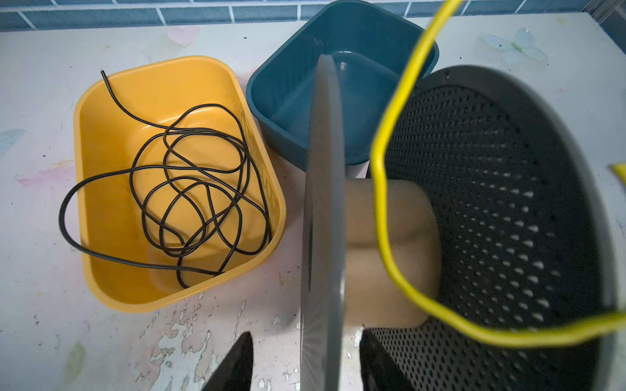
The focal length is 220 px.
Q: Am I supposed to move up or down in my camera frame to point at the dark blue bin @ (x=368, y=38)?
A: up
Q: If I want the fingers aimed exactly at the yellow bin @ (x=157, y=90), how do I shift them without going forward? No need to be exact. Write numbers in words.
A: one hundred seventy-five millimetres left / ninety-four millimetres up
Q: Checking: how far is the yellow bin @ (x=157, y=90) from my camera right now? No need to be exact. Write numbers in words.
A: two hundred sixty-eight millimetres
